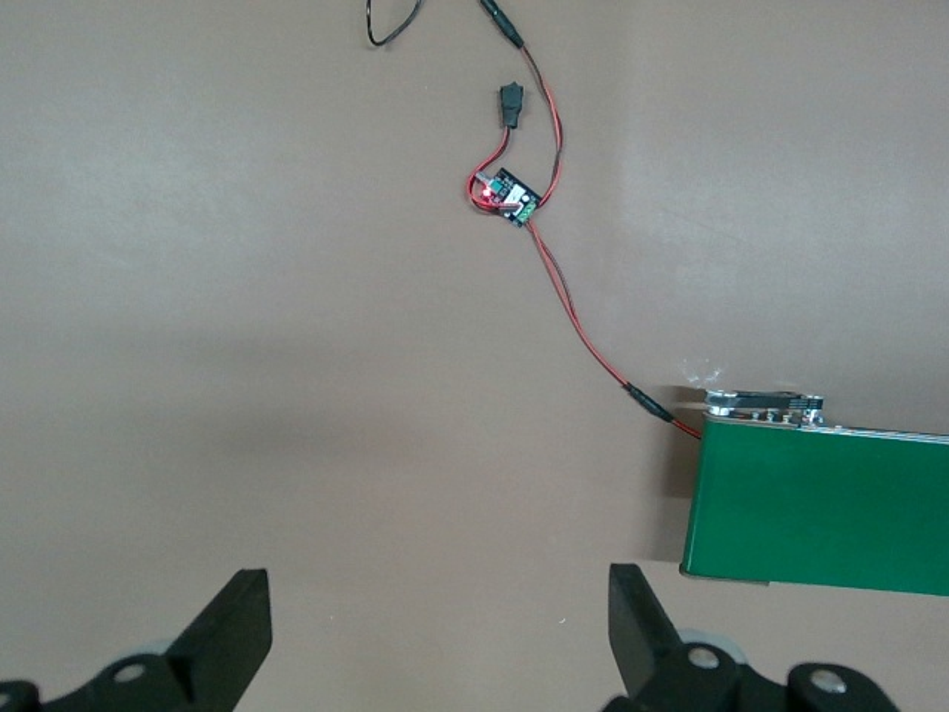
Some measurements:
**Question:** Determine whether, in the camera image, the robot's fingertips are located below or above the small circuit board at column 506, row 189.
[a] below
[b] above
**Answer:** a

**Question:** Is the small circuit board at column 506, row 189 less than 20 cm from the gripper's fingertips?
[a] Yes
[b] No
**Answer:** b

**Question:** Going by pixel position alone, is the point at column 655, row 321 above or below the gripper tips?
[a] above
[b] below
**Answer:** a

